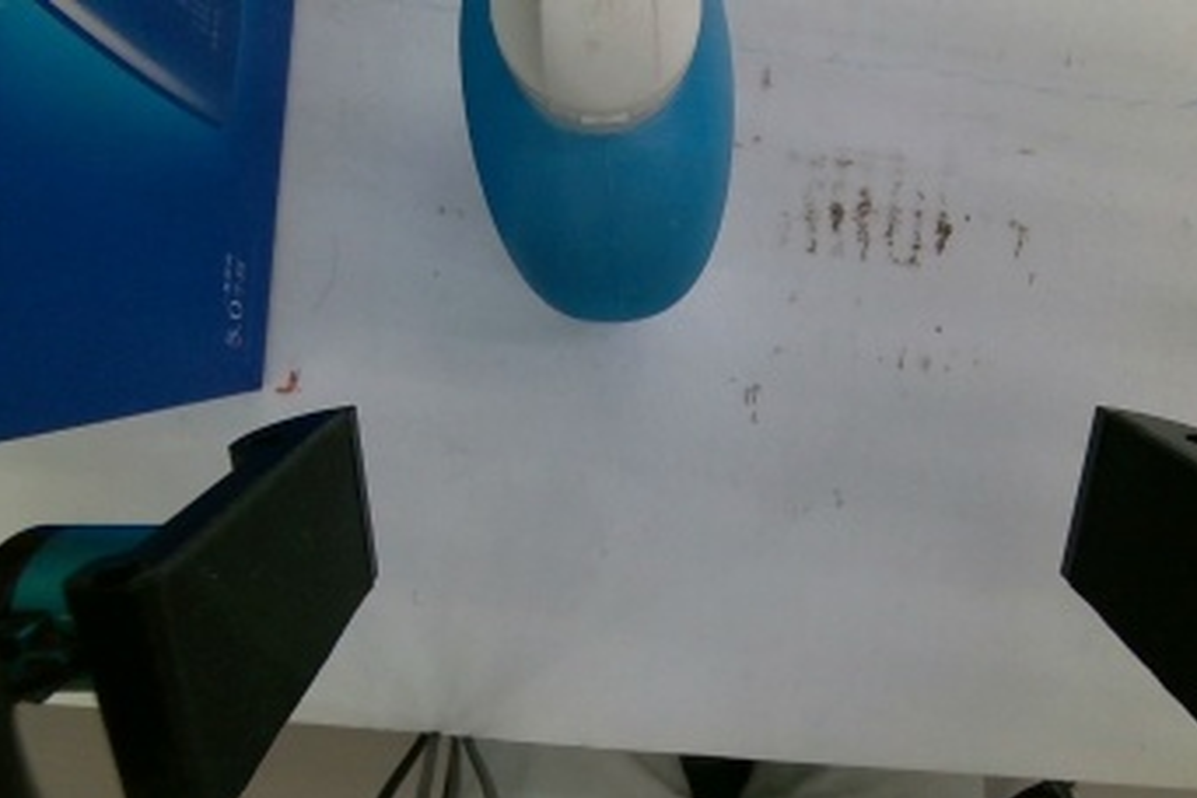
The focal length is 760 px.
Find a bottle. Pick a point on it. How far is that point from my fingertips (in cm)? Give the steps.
Where the fingertips would meet: at (716, 470), depth ≈ 11.4 cm
Bottle: at (600, 166), depth ≈ 13.3 cm
Ahead = object depth − fingertip depth = 13.3 − 11.4 = 1.9 cm
Right of the fingertips ≈ -1.9 cm
Down from the fingertips ≈ -5.2 cm
Total distance = √(ahead² + right² + down²) = √(1.9² + (-1.9)² + (-5.2)²) = 5.9 cm
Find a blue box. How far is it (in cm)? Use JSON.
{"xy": [75, 211], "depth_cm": 18.7}
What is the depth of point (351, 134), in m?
0.29
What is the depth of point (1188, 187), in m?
0.32
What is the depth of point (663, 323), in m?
0.31
